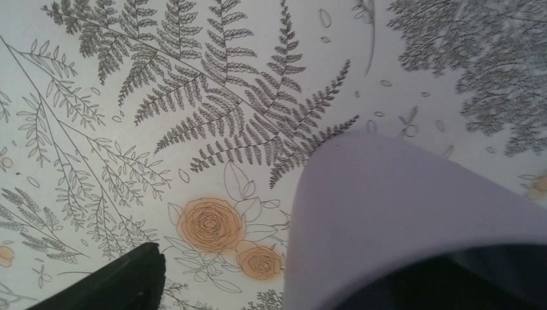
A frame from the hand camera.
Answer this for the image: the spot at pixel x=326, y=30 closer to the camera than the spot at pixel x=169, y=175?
yes
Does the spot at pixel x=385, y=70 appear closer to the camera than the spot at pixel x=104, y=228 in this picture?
yes
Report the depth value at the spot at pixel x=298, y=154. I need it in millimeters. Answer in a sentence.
I'd say 151 mm.
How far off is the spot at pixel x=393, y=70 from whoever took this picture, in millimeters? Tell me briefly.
Roughly 135 mm.
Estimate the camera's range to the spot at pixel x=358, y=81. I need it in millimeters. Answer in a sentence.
The camera is 137 mm from the spot at pixel x=358, y=81.
